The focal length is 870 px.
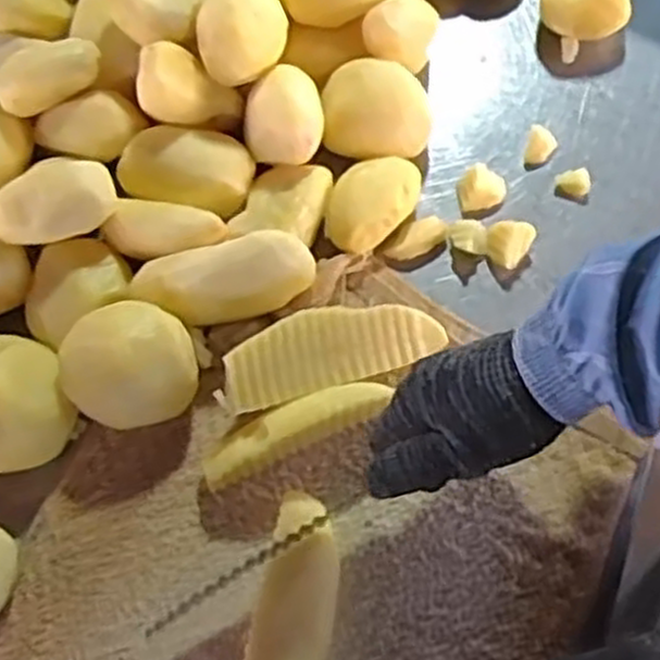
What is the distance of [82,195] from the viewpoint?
1.788 ft

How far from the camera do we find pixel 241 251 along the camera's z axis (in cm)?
53.8

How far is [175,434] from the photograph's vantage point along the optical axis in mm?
548

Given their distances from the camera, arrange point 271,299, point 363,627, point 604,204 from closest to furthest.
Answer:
point 363,627 → point 271,299 → point 604,204

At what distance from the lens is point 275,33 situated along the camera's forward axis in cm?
59.7

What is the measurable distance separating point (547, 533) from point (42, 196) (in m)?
0.37

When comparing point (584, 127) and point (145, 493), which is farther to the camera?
point (584, 127)

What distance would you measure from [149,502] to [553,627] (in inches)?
9.84

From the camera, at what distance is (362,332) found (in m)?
0.54

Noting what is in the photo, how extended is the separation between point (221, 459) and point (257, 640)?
10.4 cm

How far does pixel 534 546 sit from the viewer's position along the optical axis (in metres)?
0.52

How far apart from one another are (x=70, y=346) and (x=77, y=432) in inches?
2.33

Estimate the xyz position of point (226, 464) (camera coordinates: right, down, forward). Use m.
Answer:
(-0.061, 0.079, 0.515)

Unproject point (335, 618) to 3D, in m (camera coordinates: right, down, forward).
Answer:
(0.003, 0.164, 0.500)

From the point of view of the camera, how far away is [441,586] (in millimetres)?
514

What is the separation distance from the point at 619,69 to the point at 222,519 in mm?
452

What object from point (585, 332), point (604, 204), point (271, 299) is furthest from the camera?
point (604, 204)

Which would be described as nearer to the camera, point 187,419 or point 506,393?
point 506,393

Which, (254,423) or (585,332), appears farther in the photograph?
(254,423)

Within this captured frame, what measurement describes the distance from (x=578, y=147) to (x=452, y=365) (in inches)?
10.39

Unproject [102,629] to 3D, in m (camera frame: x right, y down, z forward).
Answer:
(-0.130, 0.171, 0.503)

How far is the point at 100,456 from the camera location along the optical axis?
0.54 metres

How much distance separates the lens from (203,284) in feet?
1.75
